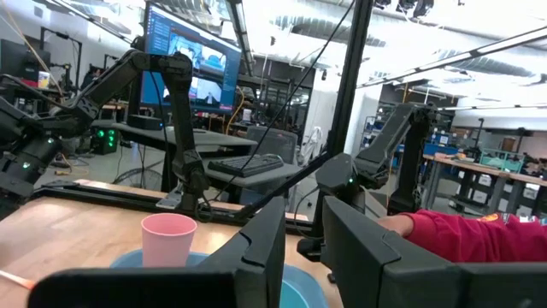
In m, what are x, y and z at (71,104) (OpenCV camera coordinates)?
(-0.390, -0.100, 0.522)

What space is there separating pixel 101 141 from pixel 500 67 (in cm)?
718.1

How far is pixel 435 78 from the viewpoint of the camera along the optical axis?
5.285m

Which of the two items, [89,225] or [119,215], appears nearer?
[89,225]

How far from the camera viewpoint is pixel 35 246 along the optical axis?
1.600 feet

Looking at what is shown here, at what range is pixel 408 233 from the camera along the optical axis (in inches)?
16.66

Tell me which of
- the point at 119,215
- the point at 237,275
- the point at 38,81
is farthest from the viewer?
the point at 38,81

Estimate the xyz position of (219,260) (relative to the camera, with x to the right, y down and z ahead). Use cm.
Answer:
(-1.2, 2.3, 6.1)

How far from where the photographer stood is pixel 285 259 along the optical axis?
62.1 centimetres

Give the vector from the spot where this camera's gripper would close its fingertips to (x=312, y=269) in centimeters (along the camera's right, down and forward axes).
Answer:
(7.0, 22.6, 48.8)

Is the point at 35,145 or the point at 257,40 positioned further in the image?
the point at 257,40

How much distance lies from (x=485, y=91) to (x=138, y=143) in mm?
6033

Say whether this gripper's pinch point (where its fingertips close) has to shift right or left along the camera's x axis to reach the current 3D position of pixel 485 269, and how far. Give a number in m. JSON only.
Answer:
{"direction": "right", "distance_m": 0.017}

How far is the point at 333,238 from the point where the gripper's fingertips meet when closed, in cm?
2.2

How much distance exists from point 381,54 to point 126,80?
5.174 meters

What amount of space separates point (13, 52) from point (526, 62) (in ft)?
25.689

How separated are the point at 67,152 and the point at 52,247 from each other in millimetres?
177

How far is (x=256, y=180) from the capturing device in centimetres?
107.8

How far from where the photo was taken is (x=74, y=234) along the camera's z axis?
55.1cm

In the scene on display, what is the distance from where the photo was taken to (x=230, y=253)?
2.50 inches

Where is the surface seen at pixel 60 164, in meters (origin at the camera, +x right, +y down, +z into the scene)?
(-3.097, 0.111, 3.932)

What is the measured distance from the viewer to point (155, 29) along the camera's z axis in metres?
1.176

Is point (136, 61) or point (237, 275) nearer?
point (237, 275)

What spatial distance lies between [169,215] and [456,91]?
613.8 centimetres

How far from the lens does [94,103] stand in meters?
0.546

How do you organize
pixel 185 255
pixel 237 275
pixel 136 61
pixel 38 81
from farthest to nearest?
pixel 38 81 > pixel 136 61 > pixel 185 255 > pixel 237 275

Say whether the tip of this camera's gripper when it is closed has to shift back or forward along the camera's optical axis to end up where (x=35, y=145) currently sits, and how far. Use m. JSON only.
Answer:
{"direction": "forward", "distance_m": 0.369}
